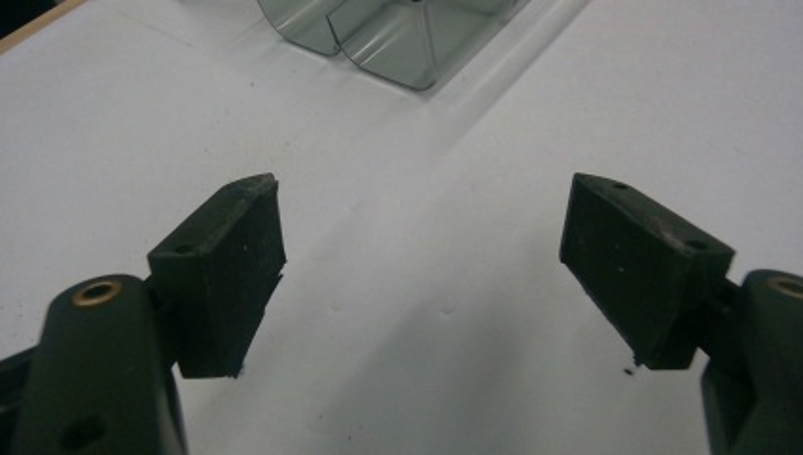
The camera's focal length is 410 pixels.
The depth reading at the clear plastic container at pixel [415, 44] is 20.1 cm.
